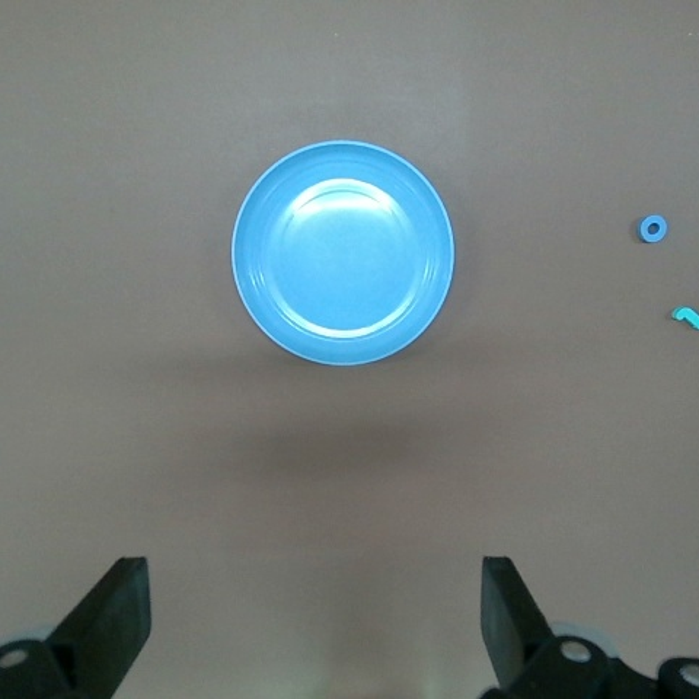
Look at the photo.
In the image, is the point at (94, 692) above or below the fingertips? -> below
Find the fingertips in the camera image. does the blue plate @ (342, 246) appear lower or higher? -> higher
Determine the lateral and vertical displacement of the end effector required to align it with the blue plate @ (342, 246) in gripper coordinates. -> right: 0.1 centimeters, then up: 13.0 centimeters
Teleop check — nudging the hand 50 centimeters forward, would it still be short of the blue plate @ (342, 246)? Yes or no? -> no
